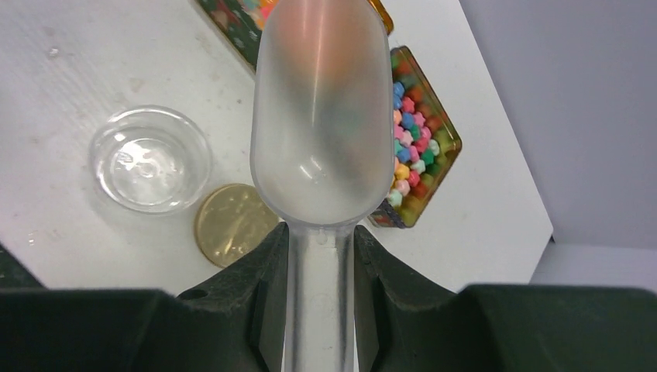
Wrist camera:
Prompt: Tell me which of the spot at pixel (541, 327) and the spot at pixel (541, 277) is more distant from the lens.
Response: the spot at pixel (541, 277)

Prompt: Of the two, the spot at pixel (104, 246) and the spot at pixel (349, 180), which is closest to the camera?
Response: the spot at pixel (349, 180)

Prompt: What depth does the camera see the spot at pixel (336, 280) at? Give it in cm.
Response: approximately 12.2 centimetres

